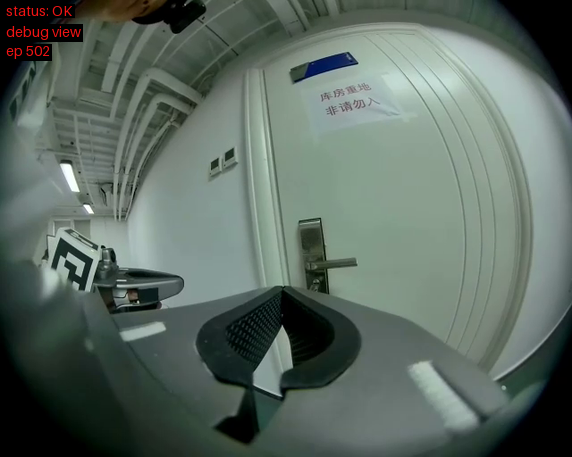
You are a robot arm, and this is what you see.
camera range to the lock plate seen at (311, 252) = 389 millimetres
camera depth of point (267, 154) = 458 millimetres
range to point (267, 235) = 453 millimetres
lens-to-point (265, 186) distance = 457 millimetres
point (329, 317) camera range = 64 millimetres
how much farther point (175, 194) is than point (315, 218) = 439 millimetres
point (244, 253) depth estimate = 519 millimetres
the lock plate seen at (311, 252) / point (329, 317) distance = 331 millimetres
